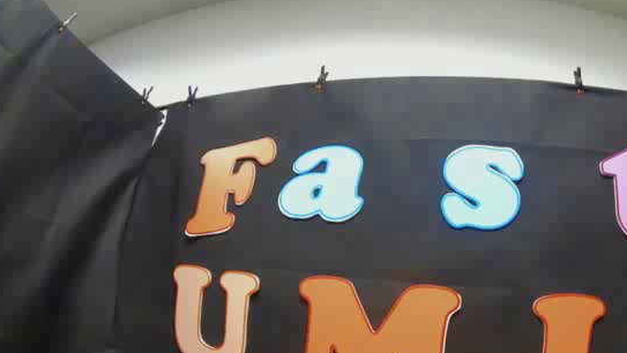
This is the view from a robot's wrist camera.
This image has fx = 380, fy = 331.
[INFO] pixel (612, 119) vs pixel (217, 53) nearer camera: pixel (612, 119)
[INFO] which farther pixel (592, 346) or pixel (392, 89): pixel (392, 89)
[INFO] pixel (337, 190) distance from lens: 95.6cm
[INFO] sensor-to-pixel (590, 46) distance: 145.0cm
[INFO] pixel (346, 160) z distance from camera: 99.4cm
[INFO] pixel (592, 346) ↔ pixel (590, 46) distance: 169.7cm
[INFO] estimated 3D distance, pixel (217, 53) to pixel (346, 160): 130.0cm
